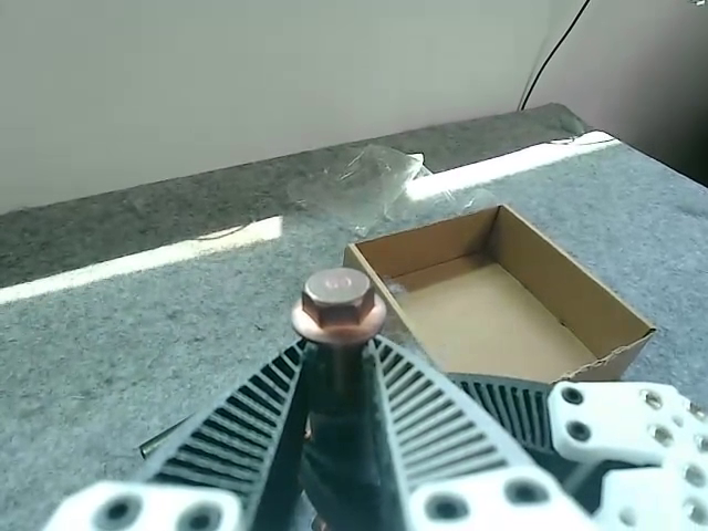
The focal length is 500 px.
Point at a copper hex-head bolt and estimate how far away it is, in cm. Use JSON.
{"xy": [340, 312], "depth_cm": 10.4}
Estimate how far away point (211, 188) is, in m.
0.485
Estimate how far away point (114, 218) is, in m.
0.437
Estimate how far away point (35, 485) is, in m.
0.262
